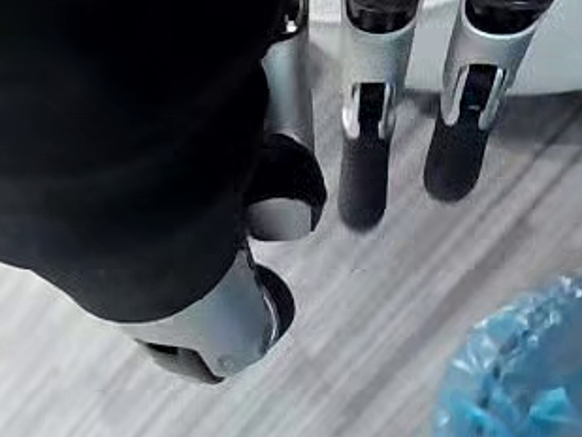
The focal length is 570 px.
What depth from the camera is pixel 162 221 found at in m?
0.06

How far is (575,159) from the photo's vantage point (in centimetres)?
71.2

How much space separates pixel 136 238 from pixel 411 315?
0.71 meters

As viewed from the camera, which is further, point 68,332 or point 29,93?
point 68,332

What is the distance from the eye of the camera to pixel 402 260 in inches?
32.09

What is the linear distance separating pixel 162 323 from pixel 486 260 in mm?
681

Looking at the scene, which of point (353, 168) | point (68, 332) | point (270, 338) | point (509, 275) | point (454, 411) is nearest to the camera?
point (270, 338)

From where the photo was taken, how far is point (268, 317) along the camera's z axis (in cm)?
10.4

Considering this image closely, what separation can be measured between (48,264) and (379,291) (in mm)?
766

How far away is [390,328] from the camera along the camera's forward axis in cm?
75.2

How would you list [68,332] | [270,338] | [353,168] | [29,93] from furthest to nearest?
1. [68,332]
2. [353,168]
3. [270,338]
4. [29,93]

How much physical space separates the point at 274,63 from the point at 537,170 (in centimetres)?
69.4

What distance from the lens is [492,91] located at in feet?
0.47

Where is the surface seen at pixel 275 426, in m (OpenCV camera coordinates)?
(-0.021, 0.294, 0.788)

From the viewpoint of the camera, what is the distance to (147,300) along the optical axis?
74 millimetres

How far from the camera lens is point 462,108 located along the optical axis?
146mm

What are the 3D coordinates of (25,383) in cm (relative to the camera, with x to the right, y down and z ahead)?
(-72.9, 45.3, 153.2)

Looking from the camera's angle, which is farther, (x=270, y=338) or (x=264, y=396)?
(x=264, y=396)

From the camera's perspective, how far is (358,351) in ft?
2.52

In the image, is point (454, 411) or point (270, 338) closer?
point (270, 338)

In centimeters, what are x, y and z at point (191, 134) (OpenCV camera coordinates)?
(-1.0, -0.9, 6.0)

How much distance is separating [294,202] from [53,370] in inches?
59.58

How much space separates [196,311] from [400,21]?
0.08 m
